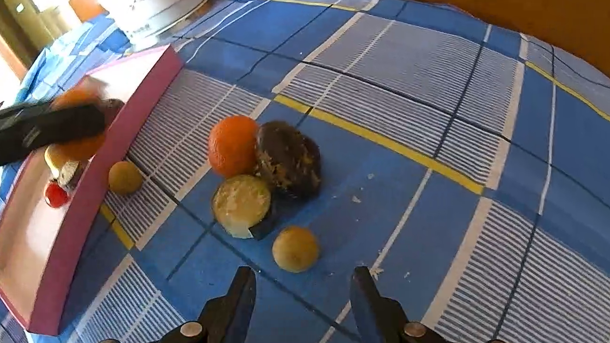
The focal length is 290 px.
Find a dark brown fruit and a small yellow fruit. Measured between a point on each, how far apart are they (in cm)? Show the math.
Dark brown fruit: at (290, 158), depth ≈ 14.4 cm
Small yellow fruit: at (295, 248), depth ≈ 13.9 cm
Gap across the image ≈ 4.4 cm
Depth gap = 14.4 − 13.9 = 0.5 cm
Straight-line distance = √(gap across the image² + depth gap²) = √(4.4² + 0.5²) = 4.4 cm
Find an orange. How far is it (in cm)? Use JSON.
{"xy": [80, 146], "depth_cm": 10.8}
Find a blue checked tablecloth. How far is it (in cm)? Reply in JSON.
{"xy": [521, 174], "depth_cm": 14.7}
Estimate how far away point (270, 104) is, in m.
0.217
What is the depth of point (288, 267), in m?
0.141
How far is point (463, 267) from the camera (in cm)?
13.3
